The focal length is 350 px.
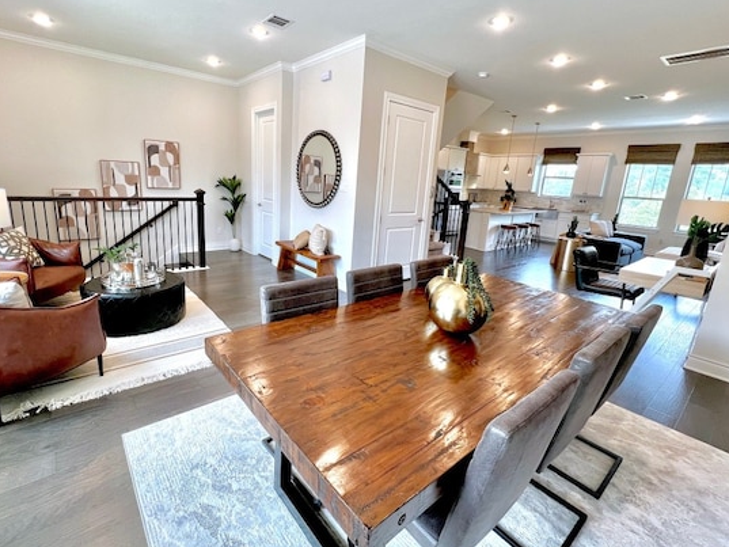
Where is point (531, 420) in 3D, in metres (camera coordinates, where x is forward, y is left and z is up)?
(0.88, -0.39, -0.34)

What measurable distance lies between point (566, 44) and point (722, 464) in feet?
12.2

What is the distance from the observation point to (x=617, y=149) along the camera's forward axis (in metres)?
8.94

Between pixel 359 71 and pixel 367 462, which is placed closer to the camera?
pixel 367 462

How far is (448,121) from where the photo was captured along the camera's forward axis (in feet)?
19.4

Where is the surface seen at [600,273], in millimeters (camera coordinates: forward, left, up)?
(4511, -2874, 19)

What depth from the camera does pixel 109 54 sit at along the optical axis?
4.51m

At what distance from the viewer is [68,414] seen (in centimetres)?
196

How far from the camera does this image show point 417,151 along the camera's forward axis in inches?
182

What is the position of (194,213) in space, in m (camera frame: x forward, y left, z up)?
(5.77, 2.92, 1.03)

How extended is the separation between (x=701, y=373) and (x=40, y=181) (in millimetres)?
7558

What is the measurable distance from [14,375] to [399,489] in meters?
2.19

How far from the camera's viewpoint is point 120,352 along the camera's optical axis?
2573 mm

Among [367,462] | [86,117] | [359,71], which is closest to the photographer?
[367,462]

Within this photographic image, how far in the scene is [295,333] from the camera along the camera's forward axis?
1.53 m

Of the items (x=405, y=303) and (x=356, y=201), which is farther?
(x=356, y=201)

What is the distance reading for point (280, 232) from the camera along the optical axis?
17.4 ft

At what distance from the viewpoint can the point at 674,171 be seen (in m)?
8.29

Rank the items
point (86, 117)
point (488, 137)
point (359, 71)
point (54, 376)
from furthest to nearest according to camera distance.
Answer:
1. point (488, 137)
2. point (86, 117)
3. point (359, 71)
4. point (54, 376)

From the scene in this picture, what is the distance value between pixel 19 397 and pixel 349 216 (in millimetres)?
3264

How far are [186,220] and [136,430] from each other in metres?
4.62

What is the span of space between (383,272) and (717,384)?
9.24ft
